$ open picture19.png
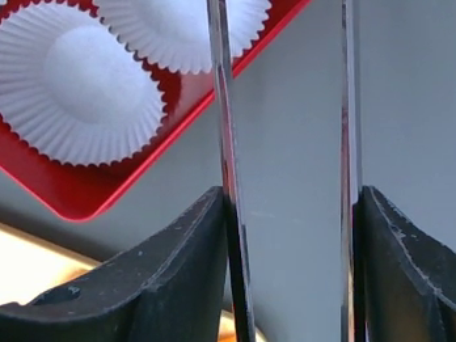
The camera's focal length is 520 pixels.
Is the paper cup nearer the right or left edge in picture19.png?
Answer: left
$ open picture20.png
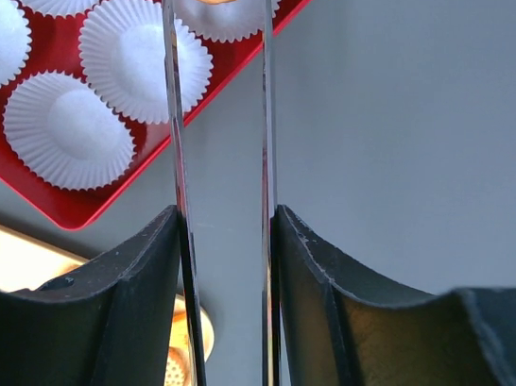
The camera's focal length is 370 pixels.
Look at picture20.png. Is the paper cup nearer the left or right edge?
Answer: left
